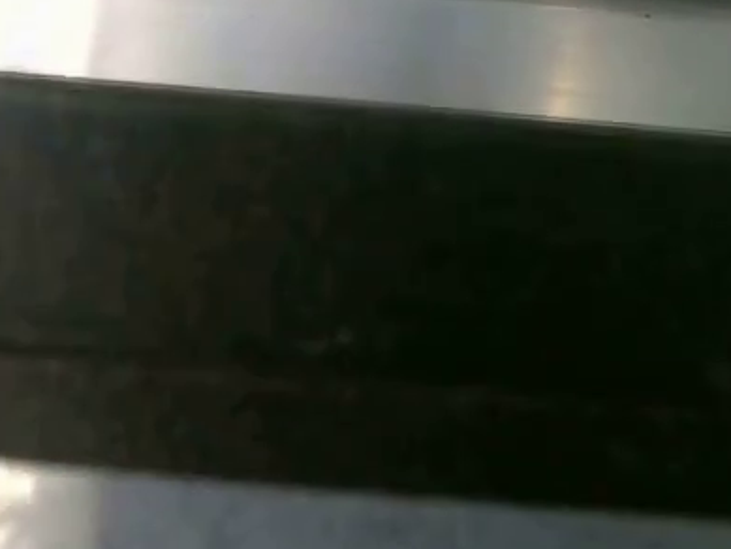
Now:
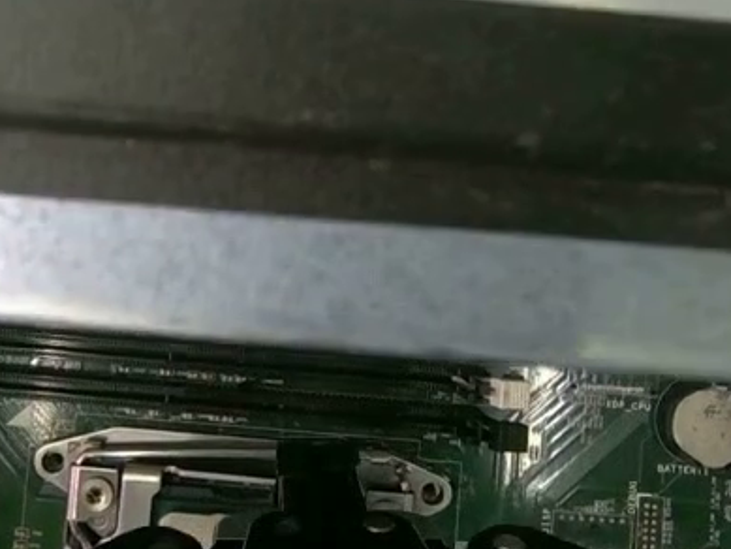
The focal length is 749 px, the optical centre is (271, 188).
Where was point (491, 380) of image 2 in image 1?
hidden
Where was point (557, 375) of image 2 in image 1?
hidden
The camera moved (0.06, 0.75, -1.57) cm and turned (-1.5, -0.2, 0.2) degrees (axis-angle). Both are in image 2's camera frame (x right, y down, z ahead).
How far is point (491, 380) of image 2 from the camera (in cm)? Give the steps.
Same point in image 1: hidden, so can't triangulate
Depth by eye ≈ 17.2 cm
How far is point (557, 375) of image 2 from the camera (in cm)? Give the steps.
Same point in image 1: hidden, so can't triangulate
Depth by eye ≈ 18.6 cm
